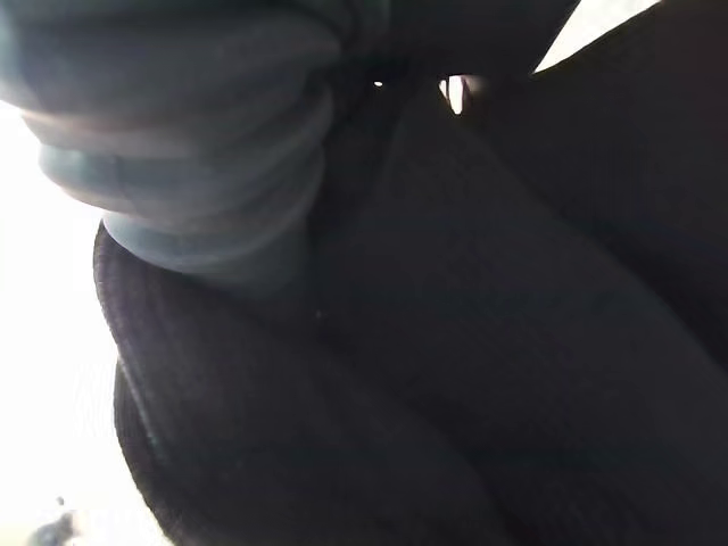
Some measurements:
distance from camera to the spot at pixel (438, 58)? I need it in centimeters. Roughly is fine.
8
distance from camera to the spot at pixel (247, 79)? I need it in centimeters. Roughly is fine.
6
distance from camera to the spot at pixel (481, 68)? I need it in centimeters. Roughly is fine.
8
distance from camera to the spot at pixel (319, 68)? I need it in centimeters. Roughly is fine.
6
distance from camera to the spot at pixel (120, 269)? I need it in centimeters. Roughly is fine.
6
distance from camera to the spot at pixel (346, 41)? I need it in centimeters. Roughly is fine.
6
